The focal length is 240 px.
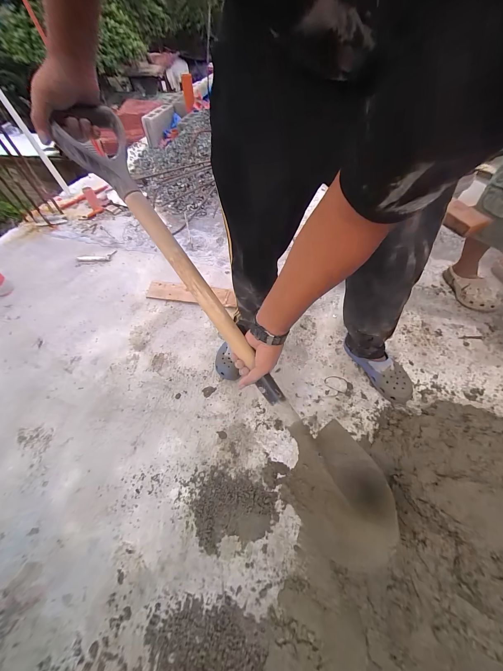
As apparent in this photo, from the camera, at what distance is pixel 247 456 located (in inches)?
29.80

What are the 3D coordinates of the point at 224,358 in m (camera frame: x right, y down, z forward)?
(-0.099, 0.084, 0.899)

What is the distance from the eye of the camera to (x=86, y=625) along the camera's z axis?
0.551 m

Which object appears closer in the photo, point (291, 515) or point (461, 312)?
point (291, 515)

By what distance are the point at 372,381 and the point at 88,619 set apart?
98.7cm

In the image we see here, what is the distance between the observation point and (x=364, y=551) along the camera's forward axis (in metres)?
0.503

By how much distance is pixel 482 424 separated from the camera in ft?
2.326

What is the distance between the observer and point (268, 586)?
592mm

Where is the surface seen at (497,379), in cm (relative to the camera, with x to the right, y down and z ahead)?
(87.6, 15.6, 86.0)

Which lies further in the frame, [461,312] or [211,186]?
[211,186]

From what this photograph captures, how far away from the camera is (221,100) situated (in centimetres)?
40.9

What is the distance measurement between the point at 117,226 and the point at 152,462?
1240 millimetres

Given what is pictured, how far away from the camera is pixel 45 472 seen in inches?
28.45

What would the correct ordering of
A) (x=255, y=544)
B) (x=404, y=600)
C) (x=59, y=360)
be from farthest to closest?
(x=59, y=360), (x=255, y=544), (x=404, y=600)

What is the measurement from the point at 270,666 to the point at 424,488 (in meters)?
0.528

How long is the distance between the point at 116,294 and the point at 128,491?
2.620 feet

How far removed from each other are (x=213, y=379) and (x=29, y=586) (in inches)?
26.69

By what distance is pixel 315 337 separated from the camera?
988mm

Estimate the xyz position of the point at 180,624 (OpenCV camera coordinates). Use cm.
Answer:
(-16.3, 66.2, 55.5)

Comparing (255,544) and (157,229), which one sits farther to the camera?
(255,544)

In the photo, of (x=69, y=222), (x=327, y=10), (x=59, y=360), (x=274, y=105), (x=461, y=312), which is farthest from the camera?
(x=69, y=222)

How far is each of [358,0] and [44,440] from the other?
1143 millimetres

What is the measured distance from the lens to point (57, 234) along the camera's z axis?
126.2cm
